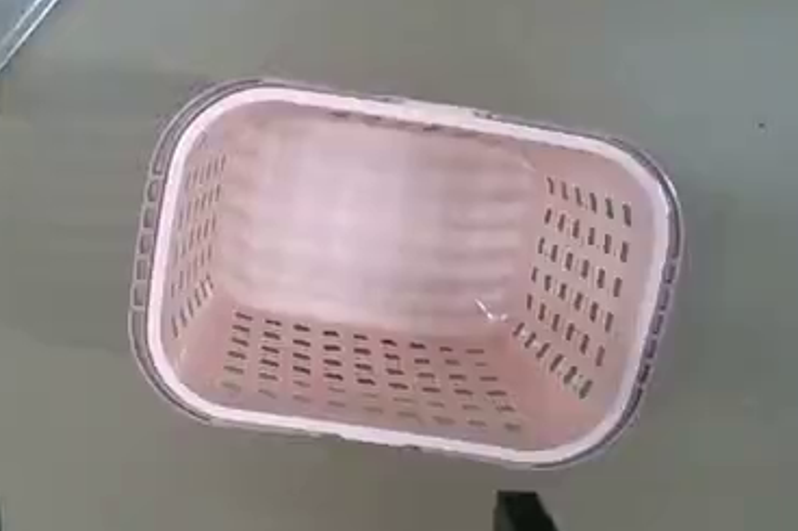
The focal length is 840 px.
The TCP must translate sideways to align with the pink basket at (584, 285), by 7.5 inches to the right.
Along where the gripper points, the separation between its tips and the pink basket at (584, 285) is 15.5 inches.
